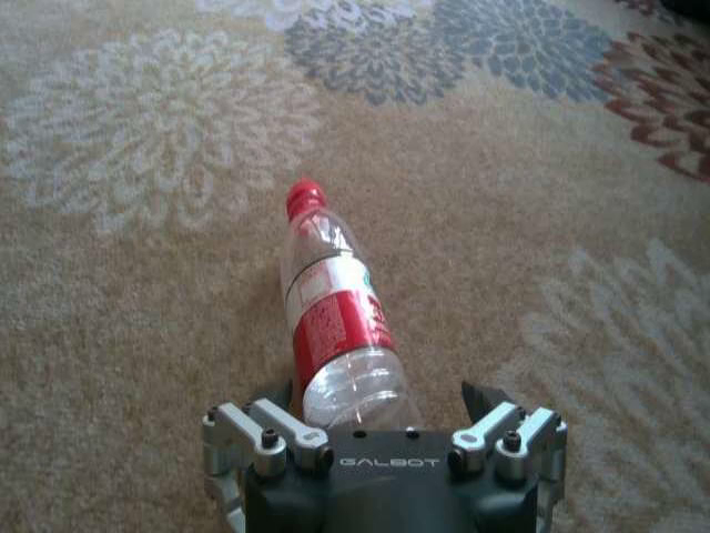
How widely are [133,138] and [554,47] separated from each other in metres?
0.644

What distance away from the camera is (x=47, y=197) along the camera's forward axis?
0.314 m

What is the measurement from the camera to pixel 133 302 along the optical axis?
265 millimetres

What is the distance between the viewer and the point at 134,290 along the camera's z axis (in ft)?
0.888

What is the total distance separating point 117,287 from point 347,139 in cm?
25.0

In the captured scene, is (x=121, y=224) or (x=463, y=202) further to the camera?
(x=463, y=202)

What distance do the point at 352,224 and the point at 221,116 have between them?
0.196 m

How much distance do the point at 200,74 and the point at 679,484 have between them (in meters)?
0.547

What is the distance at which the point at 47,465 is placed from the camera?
0.202 metres

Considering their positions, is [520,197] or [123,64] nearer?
[520,197]

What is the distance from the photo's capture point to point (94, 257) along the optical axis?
284mm

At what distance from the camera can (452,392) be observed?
25.0 cm

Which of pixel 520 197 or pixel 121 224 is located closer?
pixel 121 224

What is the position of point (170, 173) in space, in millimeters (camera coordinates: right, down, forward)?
(-182, -69, 347)

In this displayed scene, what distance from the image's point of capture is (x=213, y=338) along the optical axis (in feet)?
0.838

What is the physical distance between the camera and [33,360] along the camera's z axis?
0.234 m

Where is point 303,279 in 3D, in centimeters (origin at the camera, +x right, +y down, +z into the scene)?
(-3.6, 0.5, 23.5)
